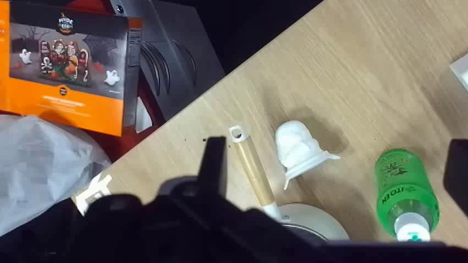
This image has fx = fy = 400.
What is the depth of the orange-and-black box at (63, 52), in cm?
88.5
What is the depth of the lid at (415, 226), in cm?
38.8
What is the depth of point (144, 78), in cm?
92.1
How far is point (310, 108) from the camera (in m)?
0.61
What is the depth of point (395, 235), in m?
0.44
